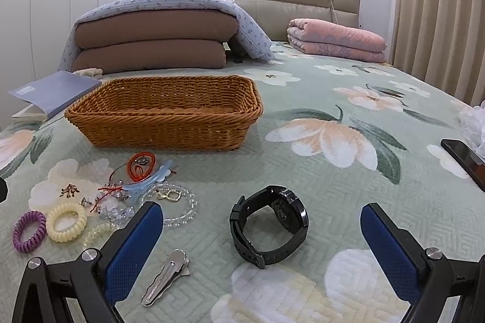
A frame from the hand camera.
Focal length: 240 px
Query: Width of the black watch near (288, 208) please. (in centimetres) Round it. Don't use digits.
Result: six centimetres
Query: Is it the wicker basket near (201, 122) or the black watch near (288, 208) that's closer to the camera?
Result: the black watch
Query: What's the distance to the silver hair clip near (176, 265) from the camera position (centimetres)? Round it. Don't use digits.
Result: sixteen centimetres
